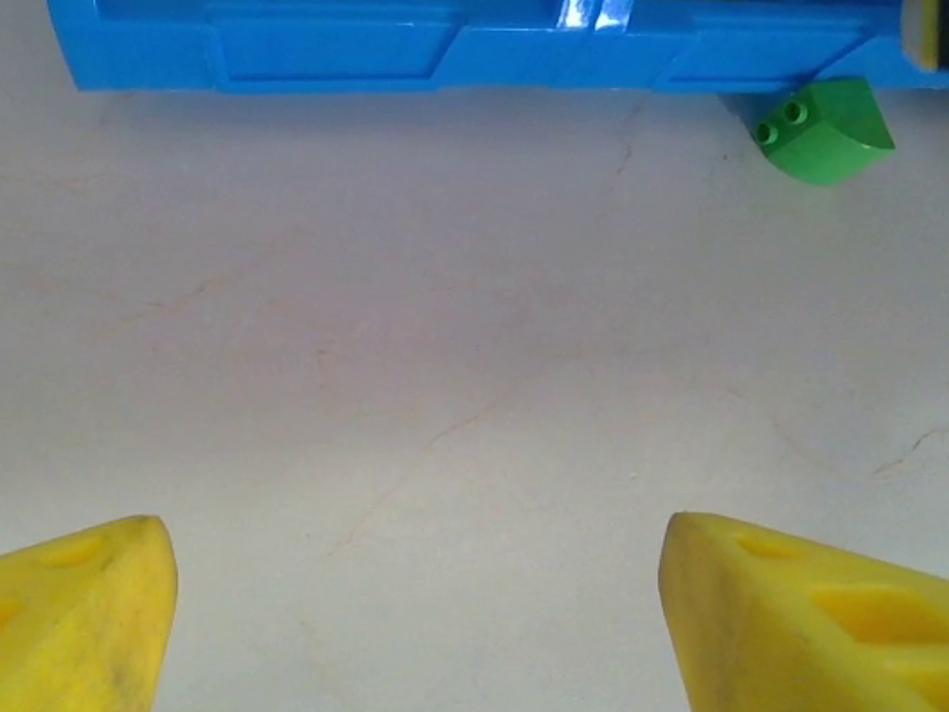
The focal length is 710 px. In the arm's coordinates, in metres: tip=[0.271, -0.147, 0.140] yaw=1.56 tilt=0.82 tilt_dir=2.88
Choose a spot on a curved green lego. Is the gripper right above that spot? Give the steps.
Curved green lego: at (822, 132)
Going straight down, the gripper lands at: (310, 543)
Offset right in the picture ≈ 0.181 m
Offset up in the picture ≈ 0.141 m
Picture right, in the arm's axes = (cos(yaw), sin(yaw)) = (cos(1.56), sin(1.56)) = (0.011, 1.000)
Picture up, in the arm's axes = (-sin(yaw), cos(yaw)) = (-1.000, 0.011)
Move = offset right · picture right + offset up · picture up = 0.181 · (0.011, 1.000) + 0.141 · (-1.000, 0.011) = (-0.139, 0.183) m
Target = tip + move = (0.271, -0.147) + (-0.139, 0.183) = (0.132, 0.036) m
Distance to move = √((-0.139)² + 0.183²) = 0.230 m
Lined up (within 0.02 m)? 0.230 ≥ 0.02, so no
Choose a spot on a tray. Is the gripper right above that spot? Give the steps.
Tray: at (335, 38)
Going straight down, the gripper lands at: (310, 543)
Offset right in the picture ≈ -0.003 m
Offset up in the picture ≈ 0.135 m
Picture right, in the arm's axes = (cos(yaw), sin(yaw)) = (cos(1.56), sin(1.56)) = (0.011, 1.000)
Picture up, in the arm's axes = (-sin(yaw), cos(yaw)) = (-1.000, 0.011)
Move = offset right · picture right + offset up · picture up = -0.003 · (0.011, 1.000) + 0.135 · (-1.000, 0.011) = (-0.135, -0.002) m
Target = tip + move = (0.271, -0.147) + (-0.135, -0.002) = (0.136, -0.149) m
Distance to move = √((-0.135)² + (-0.002)²) = 0.135 m
Lined up (within 0.02 m)? 0.135 ≥ 0.02, so no
